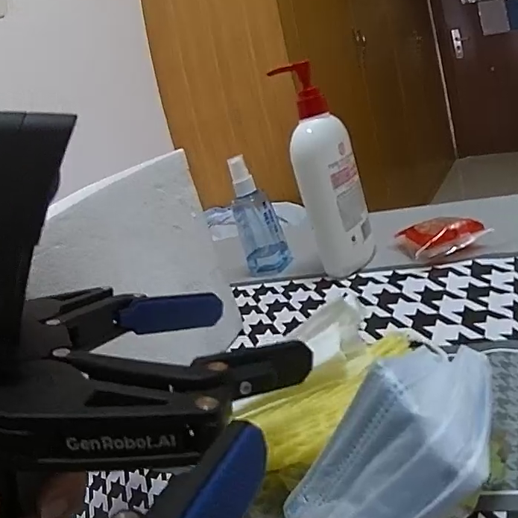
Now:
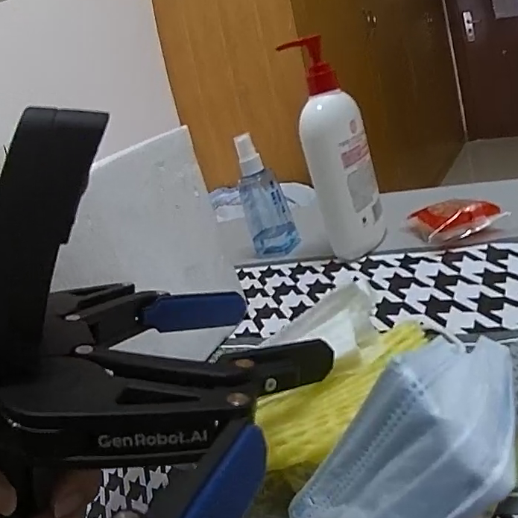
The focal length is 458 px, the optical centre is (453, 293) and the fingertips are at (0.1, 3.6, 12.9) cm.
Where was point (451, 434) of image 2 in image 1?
[428, 429]
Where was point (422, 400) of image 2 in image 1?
[402, 399]
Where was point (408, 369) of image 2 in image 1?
[390, 371]
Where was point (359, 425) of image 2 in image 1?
[347, 425]
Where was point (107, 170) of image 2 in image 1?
[109, 191]
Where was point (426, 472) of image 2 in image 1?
[407, 464]
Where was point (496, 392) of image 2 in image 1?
[471, 393]
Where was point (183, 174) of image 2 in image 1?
[181, 196]
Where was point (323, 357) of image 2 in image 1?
[302, 359]
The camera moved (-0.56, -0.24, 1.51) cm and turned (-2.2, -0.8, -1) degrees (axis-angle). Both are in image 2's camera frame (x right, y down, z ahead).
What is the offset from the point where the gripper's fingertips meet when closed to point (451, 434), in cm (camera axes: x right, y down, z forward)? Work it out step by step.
Same point in image 1: (428, 429)
Lens distortion: small
Corrected for the turn = (428, 429) rotated by (2.2, 0.8, 1) degrees = (432, 410)
Parallax in y = 410 − 434 = -24 px
Pixels from centre = 410 − 293 = 117 px
Depth = (focal length × move down − pixels from centre × move ahead) / parallax = (458 × (-0.24) − 117 × 1.51) / (-24) = (-109.92 − 176.67) / (-24) = -286.59 / (-24) = 11.9 cm
Right of the camera = (x − centre x) × depth / focal length = (451 − 453) × 11.9 / 458 = -0.1 cm
Down from the camera = (y − centre y) × depth / focal length = (434 − 293) × 11.9 / 458 = 3.7 cm
From the fingertips = (right, down, depth) − fingertips = (-0.1, 3.7, 11.9) − (0.1, 3.6, 12.9) = (-0.2, 0.1, -1.0) cm
Between the fingers? yes
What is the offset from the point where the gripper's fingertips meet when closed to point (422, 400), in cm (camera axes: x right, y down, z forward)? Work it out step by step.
Same point in image 1: (402, 399)
Lens distortion: small
Corrected for the turn = (402, 399) rotated by (2.2, 0.8, 1) degrees = (407, 380)
Parallax in y = 380 − 400 = -20 px
Pixels from centre = 380 − 293 = 87 px
Depth = (focal length × move down − pixels from centre × move ahead) / parallax = (458 × (-0.24) − 87 × 1.51) / (-20) = (-109.92 − 131.37) / (-20) = -241.29 / (-20) = 12.1 cm
Right of the camera = (x − centre x) × depth / focal length = (422 − 453) × 12.1 / 458 = -0.8 cm
Down from the camera = (y − centre y) × depth / focal length = (400 − 293) × 12.1 / 458 = 2.8 cm
From the fingertips = (right, down, depth) − fingertips = (-0.8, 2.8, 12.1) − (0.1, 3.6, 12.9) = (-0.9, -0.8, -0.8) cm
Between the fingers? yes
